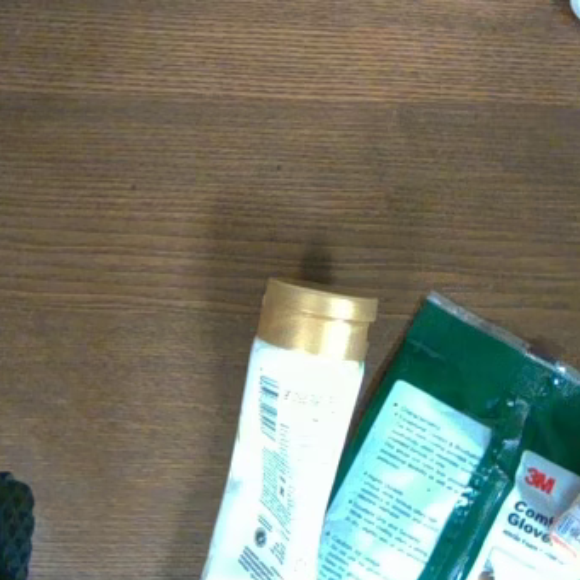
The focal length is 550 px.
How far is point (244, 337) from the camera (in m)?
0.27
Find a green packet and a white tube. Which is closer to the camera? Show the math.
Green packet: at (492, 426), depth ≈ 26.2 cm
White tube: at (307, 366), depth ≈ 21.7 cm
Comparison: 21.7 < 26.2
Closer to the camera: white tube
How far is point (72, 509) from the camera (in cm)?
26.8
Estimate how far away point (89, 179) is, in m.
0.26
